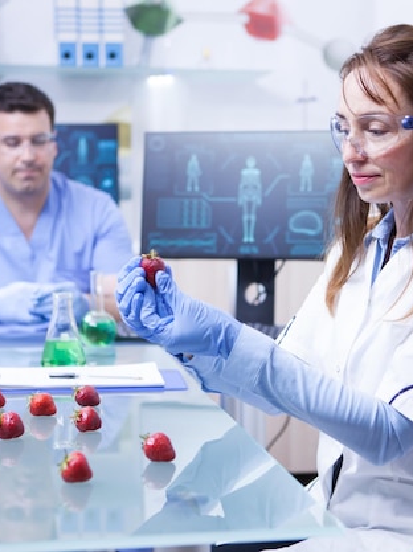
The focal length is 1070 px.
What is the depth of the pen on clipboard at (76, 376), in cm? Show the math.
Opposite edges: (48, 375), (141, 377)
Physical size ≈ 17.4 cm
Size in pixels = sqrt((141 - 48)^2 + (377 - 375)^2) = 93 px
Depth = focal length * physical size / size in pixels = 1070 * 17.4 / 93 = 200.2 cm
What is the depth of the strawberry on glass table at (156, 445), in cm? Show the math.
Opposite edges: (142, 449), (174, 449)
Physical size ≈ 4.3 cm
Size in pixels = 174 - 142 = 32 px
Depth = focal length * physical size / size in pixels = 1070 * 4.3 / 32 = 143.8 cm
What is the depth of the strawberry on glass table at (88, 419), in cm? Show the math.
Opposite edges: (72, 419), (101, 419)
Physical size ≈ 4.3 cm
Size in pixels = 101 - 72 = 29 px
Depth = focal length * physical size / size in pixels = 1070 * 4.3 / 29 = 158.7 cm
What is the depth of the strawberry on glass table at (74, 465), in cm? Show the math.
Opposite edges: (59, 471), (92, 471)
Physical size ≈ 4.0 cm
Size in pixels = 92 - 59 = 33 px
Depth = focal length * physical size / size in pixels = 1070 * 4.0 / 33 = 129.7 cm
